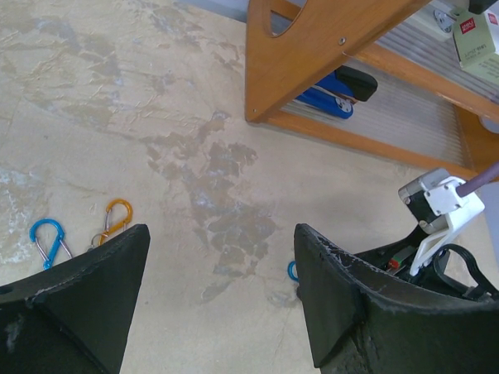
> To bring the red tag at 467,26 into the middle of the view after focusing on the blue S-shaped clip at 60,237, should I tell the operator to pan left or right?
Right.
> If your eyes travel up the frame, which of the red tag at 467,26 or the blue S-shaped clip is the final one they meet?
The red tag.
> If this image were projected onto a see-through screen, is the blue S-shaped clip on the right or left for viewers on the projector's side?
Left.
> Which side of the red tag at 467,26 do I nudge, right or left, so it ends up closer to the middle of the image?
Right.
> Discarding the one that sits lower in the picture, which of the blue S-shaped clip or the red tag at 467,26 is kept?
The red tag.
